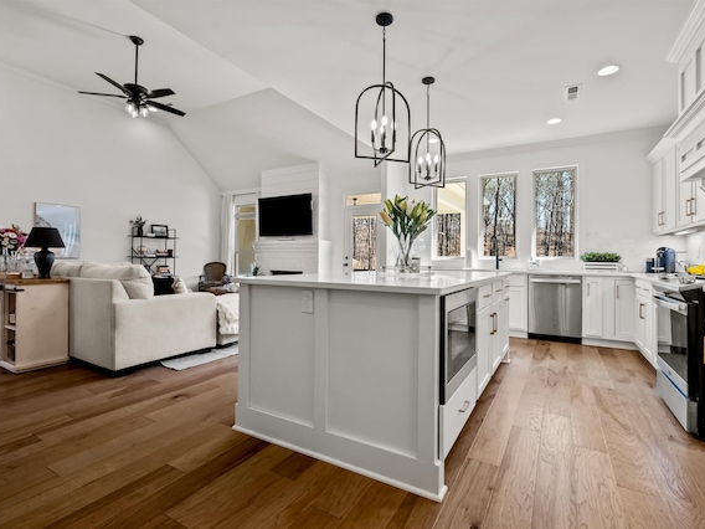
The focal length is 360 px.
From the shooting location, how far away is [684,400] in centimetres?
217

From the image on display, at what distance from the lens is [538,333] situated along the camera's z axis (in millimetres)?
4704

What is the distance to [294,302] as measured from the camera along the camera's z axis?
2.00m

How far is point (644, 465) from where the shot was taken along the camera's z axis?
1799 mm

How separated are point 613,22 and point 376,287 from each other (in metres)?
2.74

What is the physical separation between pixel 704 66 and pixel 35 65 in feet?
24.8

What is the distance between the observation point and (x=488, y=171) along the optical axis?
565 cm

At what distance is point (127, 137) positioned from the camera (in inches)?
262

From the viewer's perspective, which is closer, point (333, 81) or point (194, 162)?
point (333, 81)

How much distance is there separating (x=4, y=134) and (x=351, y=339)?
641cm

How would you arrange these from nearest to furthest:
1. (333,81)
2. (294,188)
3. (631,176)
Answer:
(333,81) → (631,176) → (294,188)

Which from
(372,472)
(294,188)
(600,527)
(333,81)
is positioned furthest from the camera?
(294,188)

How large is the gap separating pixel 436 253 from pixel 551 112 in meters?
2.68

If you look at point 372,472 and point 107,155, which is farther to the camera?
point 107,155

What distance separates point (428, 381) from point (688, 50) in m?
3.22

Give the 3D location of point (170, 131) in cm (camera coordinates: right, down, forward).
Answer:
(-371, -273, 738)

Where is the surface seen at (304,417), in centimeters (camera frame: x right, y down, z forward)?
(-26, 85, 198)

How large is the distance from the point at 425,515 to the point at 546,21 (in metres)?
3.25

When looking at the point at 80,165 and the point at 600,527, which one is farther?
the point at 80,165

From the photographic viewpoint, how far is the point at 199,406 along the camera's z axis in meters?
2.55

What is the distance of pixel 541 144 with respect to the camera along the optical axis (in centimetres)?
522

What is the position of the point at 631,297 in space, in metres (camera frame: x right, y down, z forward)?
(3.29, 0.39, 4.11)

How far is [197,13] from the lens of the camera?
2.70 meters
